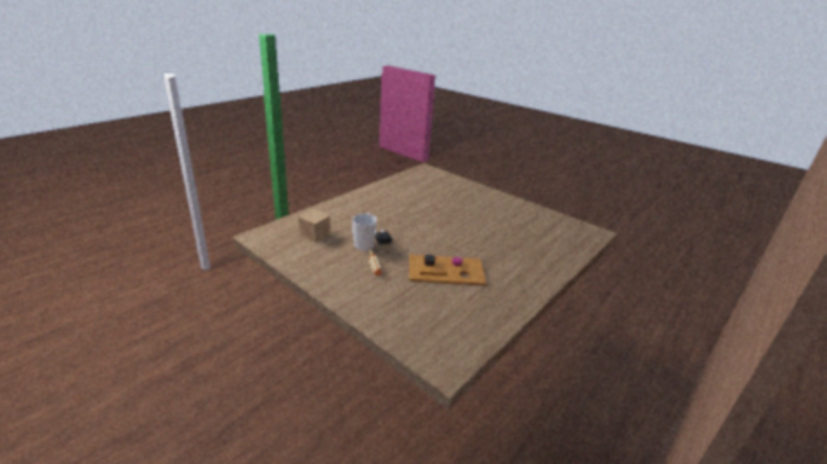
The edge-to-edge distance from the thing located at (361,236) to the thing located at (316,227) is 3.0 inches.
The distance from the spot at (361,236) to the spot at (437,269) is 7.7 inches.
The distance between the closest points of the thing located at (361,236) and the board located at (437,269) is 3.7 inches.
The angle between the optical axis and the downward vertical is 60°.
